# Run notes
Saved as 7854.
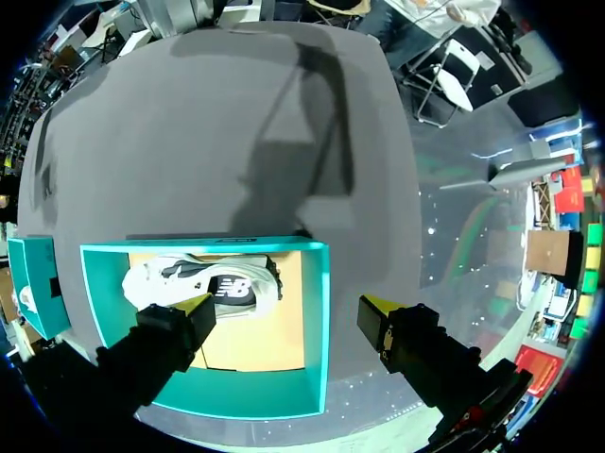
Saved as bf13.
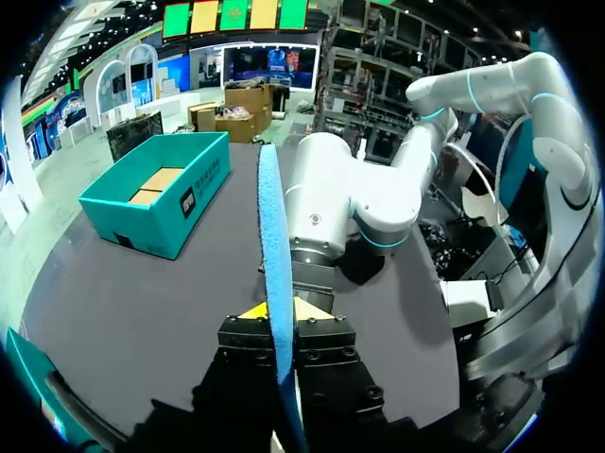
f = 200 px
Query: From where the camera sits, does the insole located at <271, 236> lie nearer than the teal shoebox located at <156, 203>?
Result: yes
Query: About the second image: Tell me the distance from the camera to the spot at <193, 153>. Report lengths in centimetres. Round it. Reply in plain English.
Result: 57 cm.
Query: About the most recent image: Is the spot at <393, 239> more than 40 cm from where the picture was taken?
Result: no
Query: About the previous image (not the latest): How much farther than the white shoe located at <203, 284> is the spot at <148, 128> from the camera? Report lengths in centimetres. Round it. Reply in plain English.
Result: The spot at <148, 128> is 8 cm farther back.
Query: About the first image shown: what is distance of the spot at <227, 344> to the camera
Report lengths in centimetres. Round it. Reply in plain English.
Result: Looks like 33 cm.
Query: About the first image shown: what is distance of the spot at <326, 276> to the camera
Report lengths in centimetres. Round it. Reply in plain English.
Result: It's 22 cm away.
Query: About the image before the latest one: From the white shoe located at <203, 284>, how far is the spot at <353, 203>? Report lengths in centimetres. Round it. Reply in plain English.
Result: Roughly 29 cm.
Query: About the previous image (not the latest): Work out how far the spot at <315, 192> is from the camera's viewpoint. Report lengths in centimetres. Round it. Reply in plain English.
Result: 36 cm, roughly.
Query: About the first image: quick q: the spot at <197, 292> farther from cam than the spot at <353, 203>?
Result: no
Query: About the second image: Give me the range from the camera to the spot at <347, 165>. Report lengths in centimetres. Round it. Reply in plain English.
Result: Approximately 28 cm.
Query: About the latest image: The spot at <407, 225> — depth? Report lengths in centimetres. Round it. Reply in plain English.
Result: Its depth is about 25 cm.
